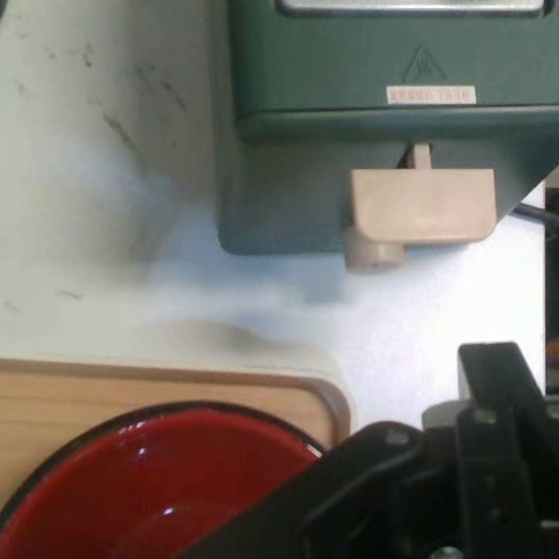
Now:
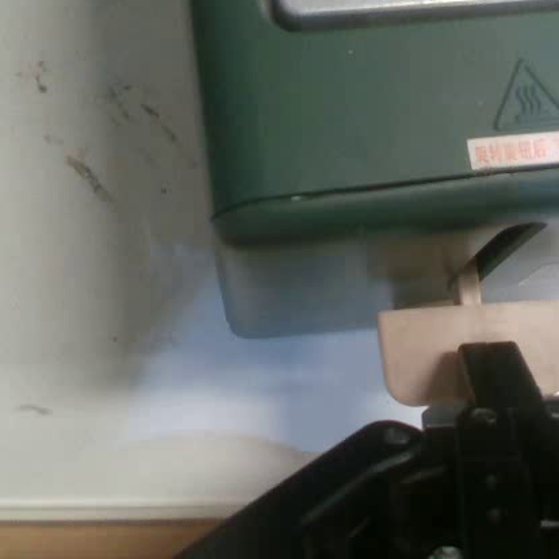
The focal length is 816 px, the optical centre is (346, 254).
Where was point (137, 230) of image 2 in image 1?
[153, 173]
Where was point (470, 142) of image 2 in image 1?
[388, 88]
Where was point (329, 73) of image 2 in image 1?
[308, 42]
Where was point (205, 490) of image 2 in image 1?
[193, 362]
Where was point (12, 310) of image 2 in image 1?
[57, 223]
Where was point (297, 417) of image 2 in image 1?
[264, 315]
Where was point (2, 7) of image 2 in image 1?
[60, 1]
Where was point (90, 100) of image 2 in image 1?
[123, 75]
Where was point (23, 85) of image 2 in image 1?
[73, 60]
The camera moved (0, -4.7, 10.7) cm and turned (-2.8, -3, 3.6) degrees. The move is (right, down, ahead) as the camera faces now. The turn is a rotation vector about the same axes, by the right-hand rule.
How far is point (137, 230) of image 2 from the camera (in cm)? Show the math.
Same point in image 1: (153, 173)
Lens distortion: small
Without the rotation = (153, 173) rotated by (2.8, 3, -3.6) degrees = (191, 145)
Parallax in y = 145 - 230 = -85 px
Pixels from centre = 145 - 254 = -109 px
Depth = (focal length * move down - pixels from centre * move ahead) / parallax = (816 * (-4.7) - (-109) * 10.7) / (-85) = (-3835.2 - (-1166.3)) / (-85) = -2668.9 / (-85) = 31.4 cm
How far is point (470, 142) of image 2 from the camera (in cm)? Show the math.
Same point in image 1: (388, 88)
Lens distortion: small
Without the rotation = (388, 88) rotated by (2.8, 3, -3.6) degrees = (420, 42)
Parallax in y = 42 - 142 = -100 px
Pixels from centre = 42 - 254 = -212 px
Depth = (focal length * move down - pixels from centre * move ahead) / parallax = (816 * (-4.7) - (-212) * 10.7) / (-100) = (-3835.2 - (-2268.4)) / (-100) = -1566.8 / (-100) = 15.7 cm
